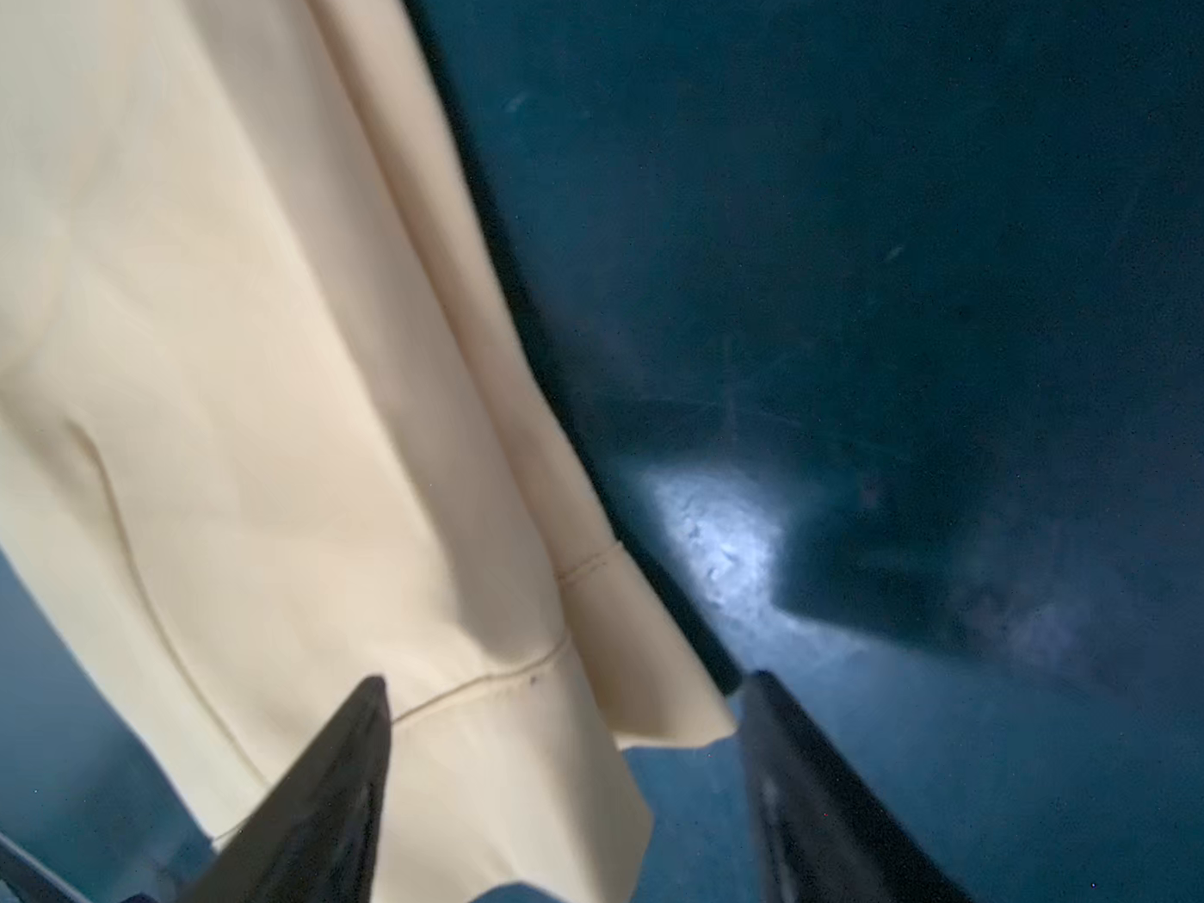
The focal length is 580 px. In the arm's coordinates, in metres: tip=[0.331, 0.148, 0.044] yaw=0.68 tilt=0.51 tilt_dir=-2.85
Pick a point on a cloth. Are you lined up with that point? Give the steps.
Cloth: pixel (77, 108)
Going straight down, the gripper lands at: (571, 677)
Error right in the image ≈ -0.106 m
Error up in the image ≈ 0.091 m
Image right, in the arm's axes = (cos(yaw), sin(yaw)) = (cos(0.68), sin(0.68)) = (0.778, 0.629)
Image up, in the arm's axes = (-sin(yaw), cos(yaw)) = (-0.629, 0.778)
Move = error right × image right + error up × image up = -0.106 × (0.778, 0.629) + 0.091 × (-0.629, 0.778) = (-0.140, 0.004) m
Target = tip + move = (0.331, 0.148) + (-0.140, 0.004) = (0.191, 0.152) m
Length of the move = √((-0.140)² + 0.004²) = 0.140 m
Lined up (within 0.02 m)? 0.140 ≥ 0.02, so no
